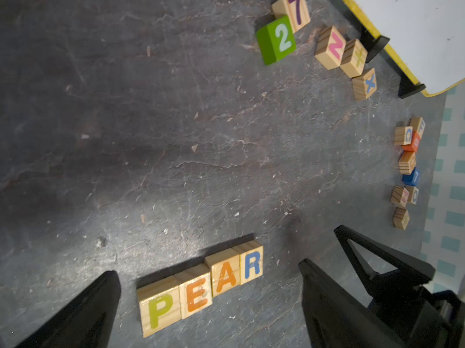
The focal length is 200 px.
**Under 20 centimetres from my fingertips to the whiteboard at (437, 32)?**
No.

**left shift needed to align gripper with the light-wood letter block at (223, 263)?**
No.

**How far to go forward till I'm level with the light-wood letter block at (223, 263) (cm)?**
6.0

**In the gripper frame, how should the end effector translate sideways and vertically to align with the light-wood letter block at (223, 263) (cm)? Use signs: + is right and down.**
[1.3, 5.9]

